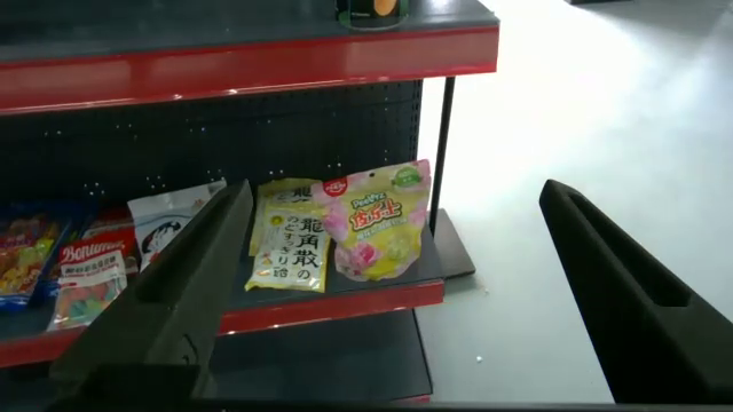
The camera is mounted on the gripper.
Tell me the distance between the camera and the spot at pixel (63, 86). 0.304 m
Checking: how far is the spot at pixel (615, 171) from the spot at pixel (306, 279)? 1.547 m
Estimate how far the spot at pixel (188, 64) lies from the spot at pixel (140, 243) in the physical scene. 0.460 m
